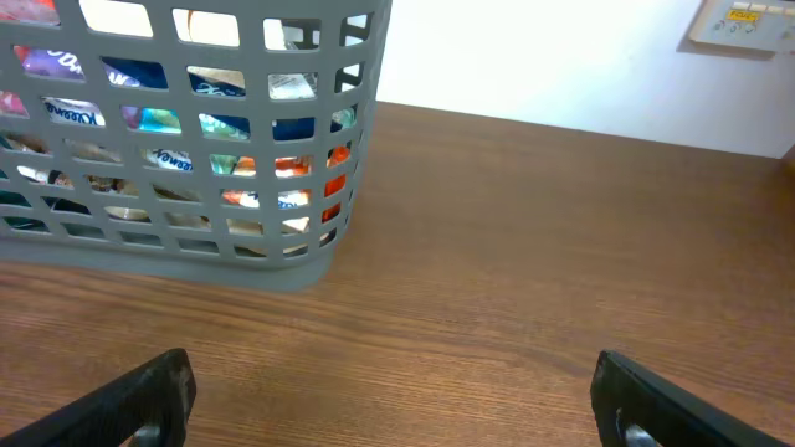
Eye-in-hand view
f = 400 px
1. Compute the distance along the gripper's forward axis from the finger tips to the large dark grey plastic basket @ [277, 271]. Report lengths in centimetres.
17.4 cm forward.
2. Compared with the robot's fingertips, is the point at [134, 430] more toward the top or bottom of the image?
Bottom.
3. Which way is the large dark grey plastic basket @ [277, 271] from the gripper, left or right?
Left!
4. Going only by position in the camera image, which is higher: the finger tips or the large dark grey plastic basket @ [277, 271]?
The large dark grey plastic basket @ [277, 271].
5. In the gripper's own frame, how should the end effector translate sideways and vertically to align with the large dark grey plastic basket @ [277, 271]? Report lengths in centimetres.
8.4 cm left; 8.0 cm down.
